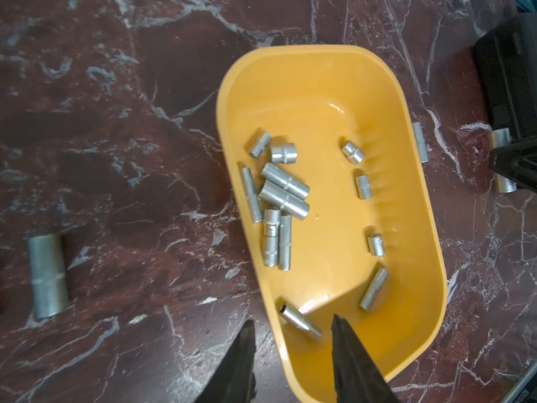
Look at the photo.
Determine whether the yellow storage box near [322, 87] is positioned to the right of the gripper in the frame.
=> yes
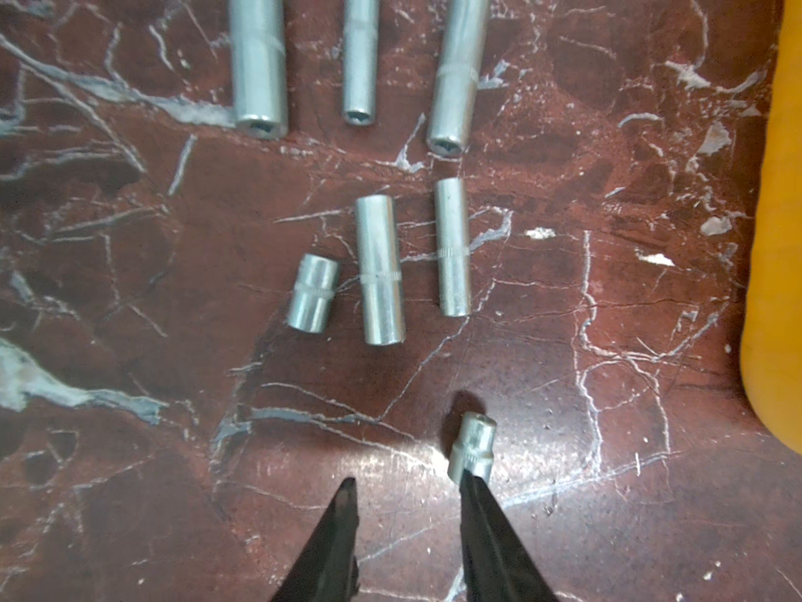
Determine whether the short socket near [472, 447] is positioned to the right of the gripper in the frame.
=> yes
